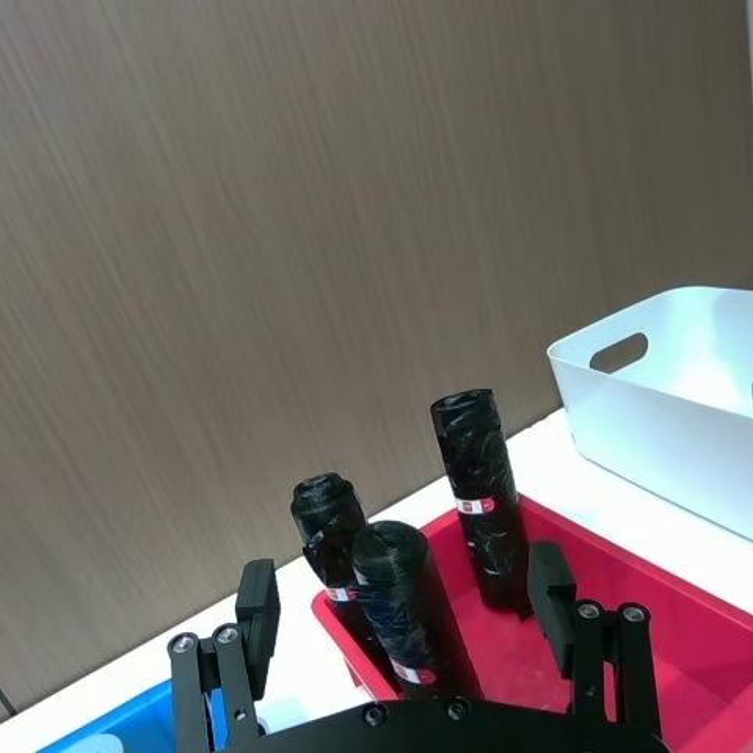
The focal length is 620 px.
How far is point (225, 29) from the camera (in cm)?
49.6
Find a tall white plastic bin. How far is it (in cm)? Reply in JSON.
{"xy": [669, 422], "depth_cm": 46.8}
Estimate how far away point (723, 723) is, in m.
0.268
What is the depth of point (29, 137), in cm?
45.1
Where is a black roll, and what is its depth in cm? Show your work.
Position in the image: (400, 589)
Endpoints: (375, 628), (447, 602)
Apparent size = √((447 − 375)² + (628 − 602)²) = 77 px
Physical size ≈ 3.9 cm
Distance from the camera = focal length × physical size ÷ apparent size = 620 × 3.9 ÷ 77 = 31.4 cm
